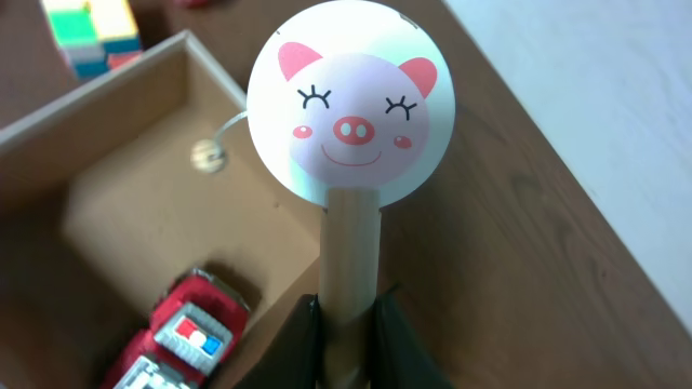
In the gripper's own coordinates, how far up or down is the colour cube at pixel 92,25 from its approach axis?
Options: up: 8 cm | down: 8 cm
up: 8 cm

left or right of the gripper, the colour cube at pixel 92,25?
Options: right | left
left

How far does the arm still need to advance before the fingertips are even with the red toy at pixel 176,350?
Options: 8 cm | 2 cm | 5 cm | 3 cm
8 cm

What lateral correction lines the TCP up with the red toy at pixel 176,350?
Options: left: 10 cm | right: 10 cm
left: 10 cm

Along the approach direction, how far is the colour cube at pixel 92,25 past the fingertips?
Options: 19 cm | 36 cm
19 cm

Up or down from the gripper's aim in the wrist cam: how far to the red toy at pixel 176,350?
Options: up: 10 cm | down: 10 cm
down: 10 cm

